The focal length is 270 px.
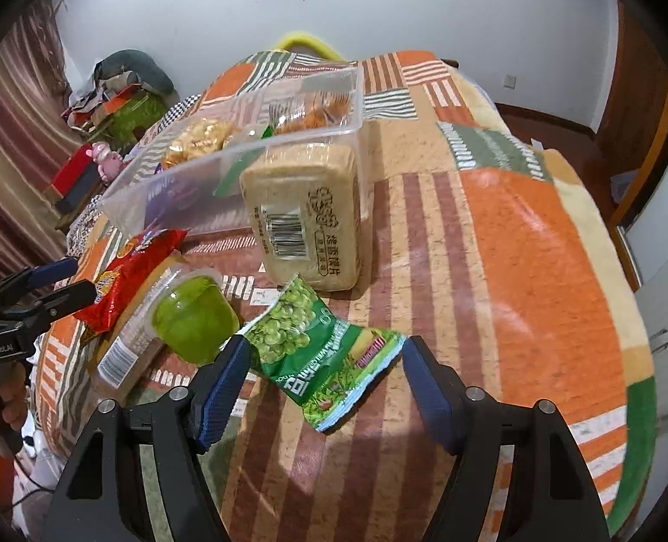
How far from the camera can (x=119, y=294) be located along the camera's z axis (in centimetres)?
14.2

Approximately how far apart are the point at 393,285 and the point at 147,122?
181.0 cm

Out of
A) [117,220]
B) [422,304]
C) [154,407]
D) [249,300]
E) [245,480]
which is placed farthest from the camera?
[117,220]

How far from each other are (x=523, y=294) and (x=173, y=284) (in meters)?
0.207

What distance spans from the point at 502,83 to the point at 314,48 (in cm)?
113.1

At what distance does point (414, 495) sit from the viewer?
7.7 cm

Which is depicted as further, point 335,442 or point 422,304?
point 422,304

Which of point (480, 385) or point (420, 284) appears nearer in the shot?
point (480, 385)

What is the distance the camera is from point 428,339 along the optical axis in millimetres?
126

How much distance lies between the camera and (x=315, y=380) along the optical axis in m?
0.109

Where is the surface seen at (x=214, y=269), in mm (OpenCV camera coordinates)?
(-87, -2, 182)

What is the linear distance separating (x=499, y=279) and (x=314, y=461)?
0.441 feet

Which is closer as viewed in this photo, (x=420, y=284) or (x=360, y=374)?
(x=360, y=374)

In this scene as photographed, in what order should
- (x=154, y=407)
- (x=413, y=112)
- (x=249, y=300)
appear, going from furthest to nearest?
(x=413, y=112), (x=249, y=300), (x=154, y=407)

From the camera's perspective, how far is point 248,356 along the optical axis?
10.5 cm

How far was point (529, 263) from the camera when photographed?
131 millimetres

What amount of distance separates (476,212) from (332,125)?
0.114 meters

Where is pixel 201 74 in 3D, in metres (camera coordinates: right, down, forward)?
(-0.806, -1.230, 1.158)

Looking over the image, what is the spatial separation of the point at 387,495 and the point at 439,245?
0.138 metres

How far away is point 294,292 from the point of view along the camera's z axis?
0.130 m

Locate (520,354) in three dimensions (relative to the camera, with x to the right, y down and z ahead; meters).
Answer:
(0.093, 0.041, 0.104)

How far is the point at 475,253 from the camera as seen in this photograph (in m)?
0.145

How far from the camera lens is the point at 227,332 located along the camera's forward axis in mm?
133
